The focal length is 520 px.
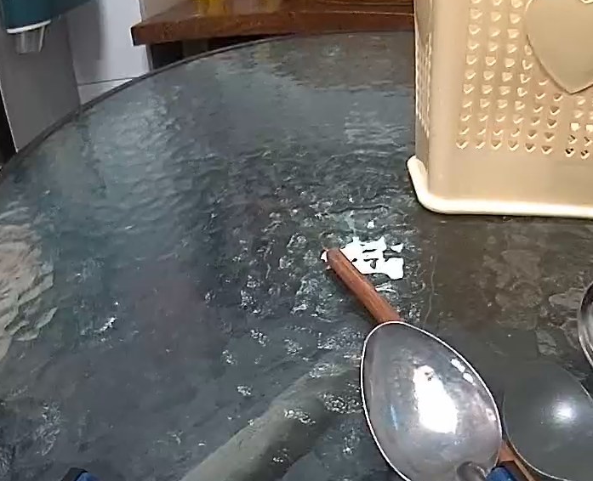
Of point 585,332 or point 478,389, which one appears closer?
point 478,389

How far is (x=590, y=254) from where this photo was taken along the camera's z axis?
0.747 ft

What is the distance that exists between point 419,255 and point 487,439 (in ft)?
0.37

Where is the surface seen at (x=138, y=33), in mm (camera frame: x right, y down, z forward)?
(-275, -376, 849)

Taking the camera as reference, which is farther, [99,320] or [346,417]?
[99,320]

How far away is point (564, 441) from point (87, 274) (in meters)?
0.21

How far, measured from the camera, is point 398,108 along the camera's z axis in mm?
389

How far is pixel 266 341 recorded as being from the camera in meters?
0.19

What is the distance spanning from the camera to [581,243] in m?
0.24

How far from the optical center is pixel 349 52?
549mm

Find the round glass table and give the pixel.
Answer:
(168, 195)

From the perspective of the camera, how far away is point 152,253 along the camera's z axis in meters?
0.24

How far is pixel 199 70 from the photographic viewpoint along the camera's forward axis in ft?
1.68

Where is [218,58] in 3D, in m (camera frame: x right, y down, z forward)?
(-0.085, -0.205, 0.553)

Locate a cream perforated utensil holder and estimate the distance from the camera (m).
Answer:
[550,76], 0.211 m

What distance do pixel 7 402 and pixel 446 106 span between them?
22.3 centimetres

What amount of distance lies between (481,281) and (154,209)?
0.568ft

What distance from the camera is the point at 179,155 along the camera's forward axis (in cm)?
33.6
